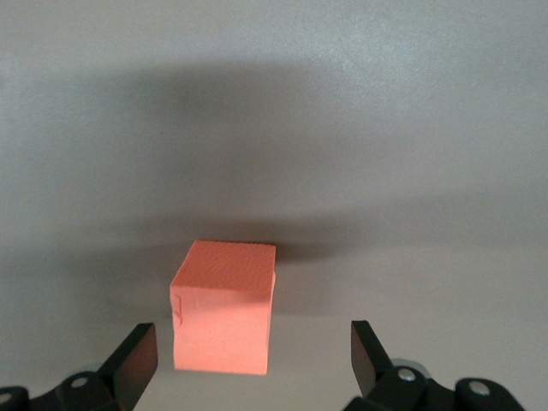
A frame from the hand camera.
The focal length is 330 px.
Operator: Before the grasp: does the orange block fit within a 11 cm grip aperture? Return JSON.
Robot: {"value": true}
